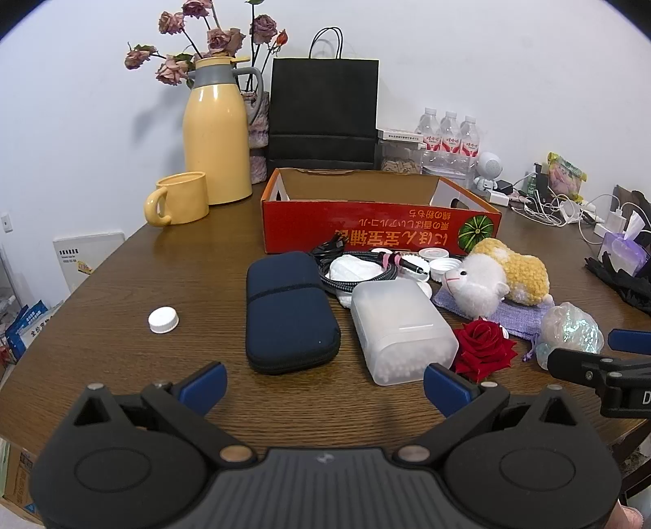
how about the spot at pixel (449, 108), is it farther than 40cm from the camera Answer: Yes.
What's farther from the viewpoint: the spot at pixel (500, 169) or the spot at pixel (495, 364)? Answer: The spot at pixel (500, 169).
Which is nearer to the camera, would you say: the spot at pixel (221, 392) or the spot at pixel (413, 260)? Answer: The spot at pixel (221, 392).
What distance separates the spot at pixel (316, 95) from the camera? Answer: 59.9cm.
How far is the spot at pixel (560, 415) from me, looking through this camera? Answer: 6.9cm.
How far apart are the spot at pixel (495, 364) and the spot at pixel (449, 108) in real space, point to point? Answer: 79.2cm.
